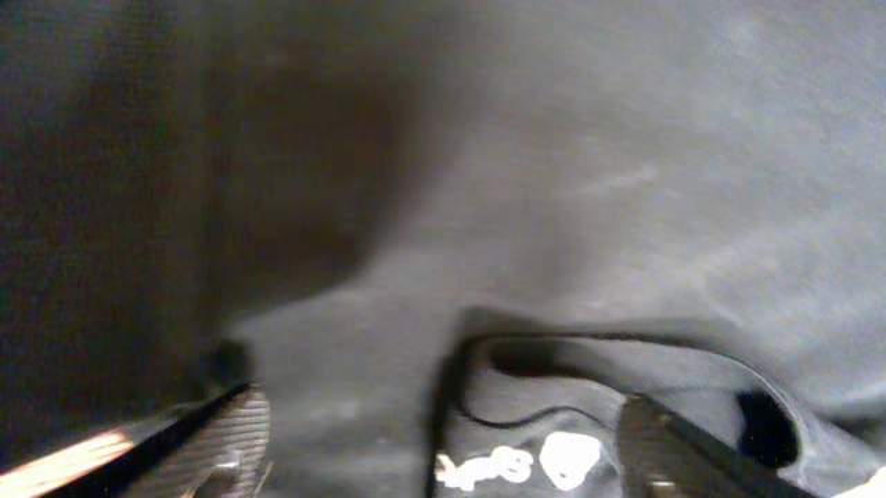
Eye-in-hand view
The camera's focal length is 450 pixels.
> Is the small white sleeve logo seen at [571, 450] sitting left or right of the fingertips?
Right.
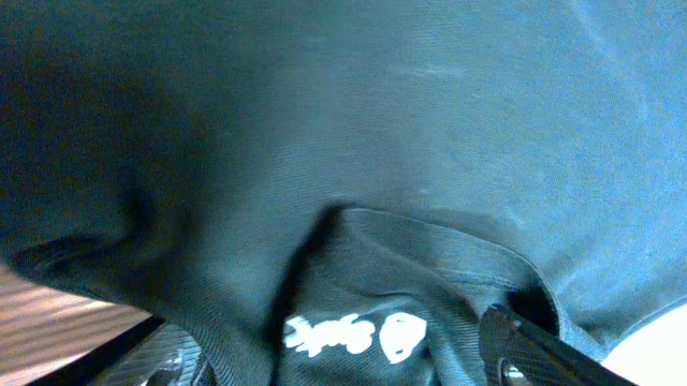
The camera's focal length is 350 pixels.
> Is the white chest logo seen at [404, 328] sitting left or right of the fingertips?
Right.
